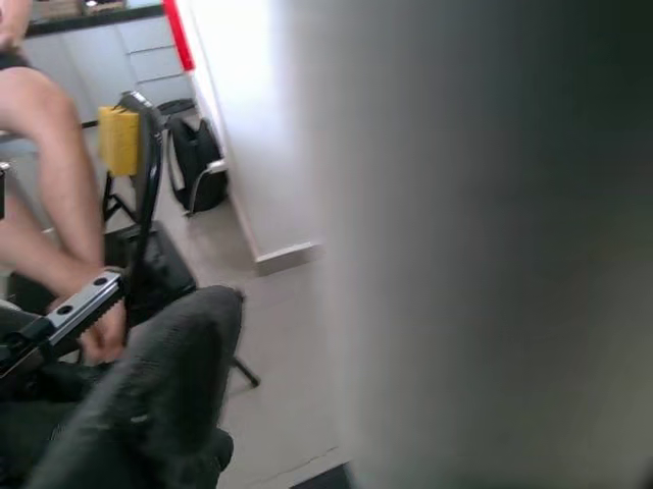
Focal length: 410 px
Can you tell how far the seated person at pixel column 77, row 194 is from the camera?
(a) 32.3 in (b) 15.1 in (c) 7.1 in
Answer: a
How far away from the viewer does the chair at pixel column 149, row 166 sit?
(a) 120.0 in (b) 59.7 in (c) 29.7 in (d) 241.0 in
Answer: c
I'd like the distance from the camera to the point at column 48, row 126.
(a) 57.7 in (b) 32.2 in
Answer: b
Could you estimate how far the point at column 50, row 358 is from the camera?
(a) 1.9 in (b) 6.7 in (c) 3.6 in
Answer: b
Which has the larger depth value, the point at column 600, row 47 or the point at column 155, row 153?
(a) the point at column 155, row 153 (b) the point at column 600, row 47
Answer: a
Estimate how far from the lens the point at column 36, row 388 is.
(a) 11.0 in (b) 6.5 in
Answer: b
